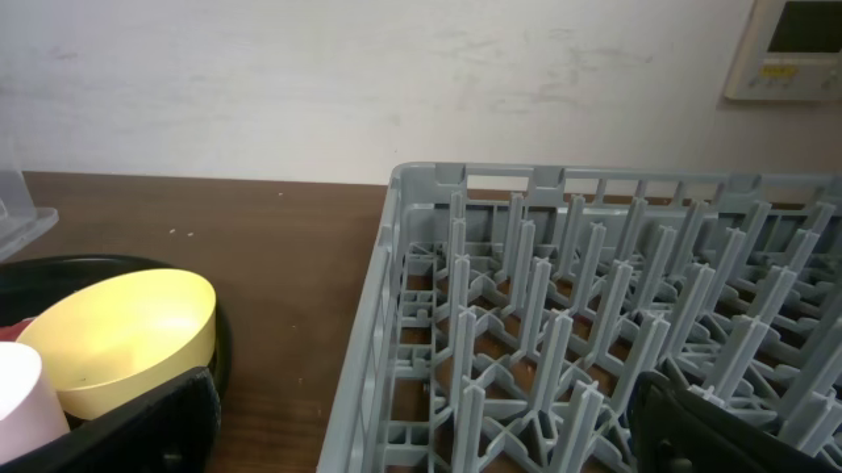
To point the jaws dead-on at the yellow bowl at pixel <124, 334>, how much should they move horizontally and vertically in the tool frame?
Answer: 9.3 inches to the left, 5.6 inches down
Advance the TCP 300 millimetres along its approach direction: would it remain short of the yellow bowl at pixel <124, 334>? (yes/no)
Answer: No
